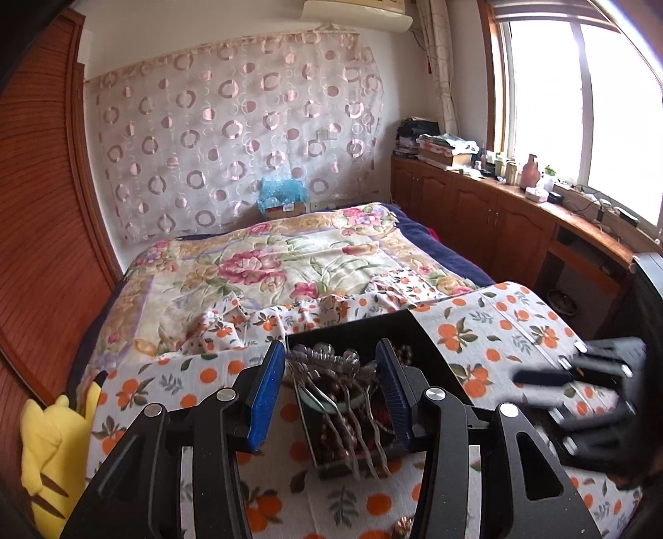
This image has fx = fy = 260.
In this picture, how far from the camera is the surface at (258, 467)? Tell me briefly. Around 17.3 centimetres.
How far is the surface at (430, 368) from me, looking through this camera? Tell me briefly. Approximately 21.5 centimetres.
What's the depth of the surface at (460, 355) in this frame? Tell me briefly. Close to 26.4 centimetres.
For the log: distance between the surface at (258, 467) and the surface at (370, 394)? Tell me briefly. About 12.3 centimetres, straight-line.
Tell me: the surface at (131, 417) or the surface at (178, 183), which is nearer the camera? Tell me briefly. That's the surface at (131, 417).
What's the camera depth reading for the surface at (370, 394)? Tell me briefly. Roughly 21.8 centimetres.
